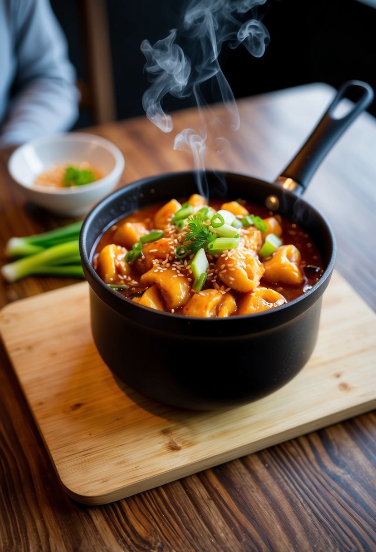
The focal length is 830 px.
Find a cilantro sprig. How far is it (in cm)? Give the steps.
Pixel: (198, 234)
Endpoints: (196, 214), (197, 252)
Apparent size = √((197 - 196)² + (252 - 214)²) = 38 px
Actual size ≈ 2.7 cm
Distance = focal length × actual size / apparent size = 830 × 2.7 / 38 = 59.0 cm
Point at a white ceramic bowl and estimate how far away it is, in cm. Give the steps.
Pixel: (61, 156)
Endpoints: (10, 173), (123, 168)
Apparent size = √((123 - 10)² + (173 - 168)²) = 113 px
Actual size ≈ 12.3 cm
Distance = focal length × actual size / apparent size = 830 × 12.3 / 113 = 90.3 cm
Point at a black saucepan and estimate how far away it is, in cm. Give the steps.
Pixel: (216, 341)
Endpoints: (143, 394), (366, 85)
Apparent size = √((366 - 143)² + (394 - 85)²) = 381 px
Actual size ≈ 26.8 cm
Distance = focal length × actual size / apparent size = 830 × 26.8 / 381 = 58.4 cm
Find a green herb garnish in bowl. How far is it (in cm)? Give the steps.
Pixel: (77, 176)
Endpoints: (63, 176), (95, 176)
Apparent size = 95 - 63 = 32 px
Actual size ≈ 3.4 cm
Distance = focal length × actual size / apparent size = 830 × 3.4 / 32 = 88.2 cm
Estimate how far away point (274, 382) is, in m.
0.593
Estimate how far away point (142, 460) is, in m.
0.595
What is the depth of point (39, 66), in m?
1.199
